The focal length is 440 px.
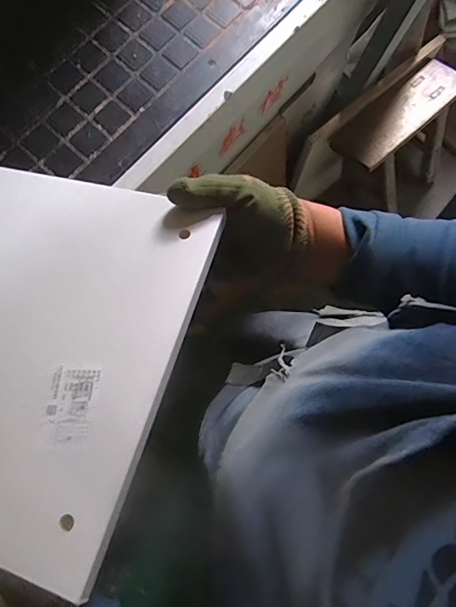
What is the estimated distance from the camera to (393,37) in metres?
1.019

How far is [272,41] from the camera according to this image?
2.218 ft

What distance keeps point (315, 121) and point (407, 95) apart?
0.335 m

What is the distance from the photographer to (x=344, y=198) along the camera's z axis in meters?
1.134

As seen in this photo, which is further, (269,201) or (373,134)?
(373,134)

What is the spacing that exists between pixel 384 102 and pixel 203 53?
0.519m

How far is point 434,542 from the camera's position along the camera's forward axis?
0.651ft

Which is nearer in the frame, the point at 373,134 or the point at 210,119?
the point at 210,119

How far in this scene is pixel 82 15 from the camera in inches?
26.02

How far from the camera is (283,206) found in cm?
38.4

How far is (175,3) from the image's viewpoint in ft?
2.227

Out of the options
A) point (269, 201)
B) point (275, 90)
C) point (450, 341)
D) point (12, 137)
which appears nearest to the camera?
point (450, 341)

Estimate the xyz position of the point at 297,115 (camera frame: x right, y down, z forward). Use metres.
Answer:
(0.166, -0.452, 1.043)

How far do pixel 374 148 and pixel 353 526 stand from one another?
0.920 meters

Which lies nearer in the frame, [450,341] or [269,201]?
[450,341]

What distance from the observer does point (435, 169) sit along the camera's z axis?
1180 mm

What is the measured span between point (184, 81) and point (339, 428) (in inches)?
22.96

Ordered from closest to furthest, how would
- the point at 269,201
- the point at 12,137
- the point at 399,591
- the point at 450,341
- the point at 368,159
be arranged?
1. the point at 399,591
2. the point at 450,341
3. the point at 269,201
4. the point at 12,137
5. the point at 368,159

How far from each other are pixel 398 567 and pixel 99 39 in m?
0.750

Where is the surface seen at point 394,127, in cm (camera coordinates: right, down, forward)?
(37.1, -39.7, 99.5)

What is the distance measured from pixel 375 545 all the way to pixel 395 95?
1.036 m

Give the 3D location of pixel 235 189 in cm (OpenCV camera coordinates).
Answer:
(0.6, -9.5, 36.2)

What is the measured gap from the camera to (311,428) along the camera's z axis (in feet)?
0.970
